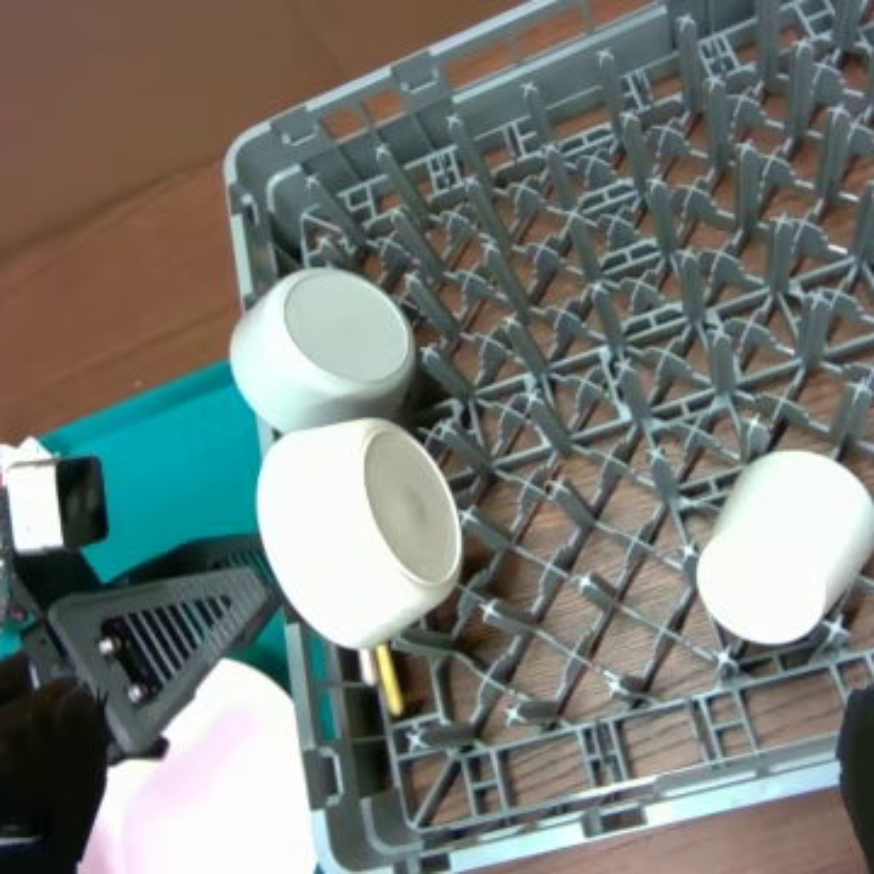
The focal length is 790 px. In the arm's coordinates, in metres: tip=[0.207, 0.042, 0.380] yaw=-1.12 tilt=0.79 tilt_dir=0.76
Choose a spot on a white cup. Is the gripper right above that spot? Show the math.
White cup: pixel (795, 537)
Where the gripper would land: (672, 700)
Gap right in the image ~ 0.063 m
Gap up in the image ~ 0.068 m
Image right, in the arm's axes = (cos(yaw), sin(yaw)) = (cos(-1.12), sin(-1.12)) = (0.436, -0.900)
Image up, in the arm's axes = (-sin(yaw), cos(yaw)) = (0.900, 0.436)
Move = gap right * image right + gap up * image up = 0.063 * (0.436, -0.900) + 0.068 * (0.900, 0.436) = (0.089, -0.027) m
New position = tip + move = (0.207, 0.042) + (0.089, -0.027) = (0.296, 0.015) m
Distance to move = sqrt(0.089**2 + (-0.027)**2) = 0.093 m
Lined up (within 0.02 m)? 0.093 >= 0.02, so no
